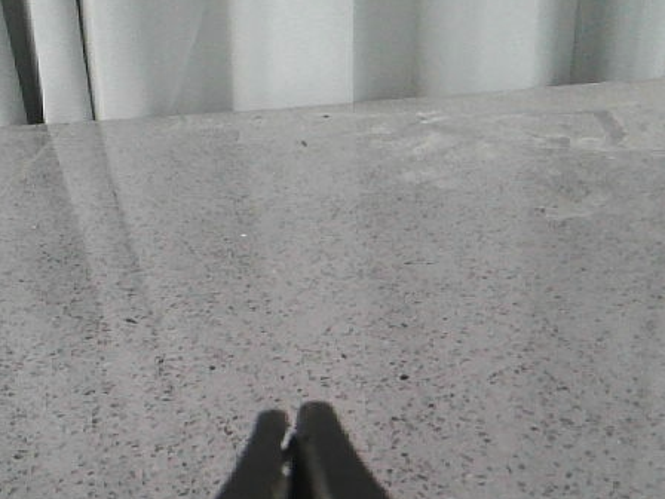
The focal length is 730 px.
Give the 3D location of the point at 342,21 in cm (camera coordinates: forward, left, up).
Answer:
(63.0, -0.8, 19.4)

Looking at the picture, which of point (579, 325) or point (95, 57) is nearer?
point (579, 325)

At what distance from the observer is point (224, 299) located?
33.6 cm

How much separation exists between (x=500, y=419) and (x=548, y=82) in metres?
0.50

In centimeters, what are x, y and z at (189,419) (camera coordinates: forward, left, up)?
(25.6, 5.1, -6.0)

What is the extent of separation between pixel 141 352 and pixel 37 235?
15.7 centimetres

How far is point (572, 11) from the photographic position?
2.183 feet

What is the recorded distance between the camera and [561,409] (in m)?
0.25

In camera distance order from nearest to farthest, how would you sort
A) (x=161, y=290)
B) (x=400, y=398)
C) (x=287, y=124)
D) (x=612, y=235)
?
(x=400, y=398)
(x=161, y=290)
(x=612, y=235)
(x=287, y=124)

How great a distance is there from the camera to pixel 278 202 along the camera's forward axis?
0.45m

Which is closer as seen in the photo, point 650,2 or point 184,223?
point 184,223

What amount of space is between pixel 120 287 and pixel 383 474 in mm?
178

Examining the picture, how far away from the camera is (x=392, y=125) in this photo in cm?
58.1

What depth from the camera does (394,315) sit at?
0.32m

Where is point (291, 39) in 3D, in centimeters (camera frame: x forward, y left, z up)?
(64.0, 3.6, 18.3)

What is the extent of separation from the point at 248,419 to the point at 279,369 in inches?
1.23

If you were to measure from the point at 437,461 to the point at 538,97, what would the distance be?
464 millimetres

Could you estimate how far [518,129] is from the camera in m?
0.55

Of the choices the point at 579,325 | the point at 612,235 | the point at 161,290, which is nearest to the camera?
the point at 579,325

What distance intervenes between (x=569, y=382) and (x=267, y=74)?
0.46 m

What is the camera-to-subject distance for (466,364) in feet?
0.92

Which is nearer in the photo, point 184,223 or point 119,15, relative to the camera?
point 184,223

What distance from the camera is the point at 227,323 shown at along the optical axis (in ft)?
1.03
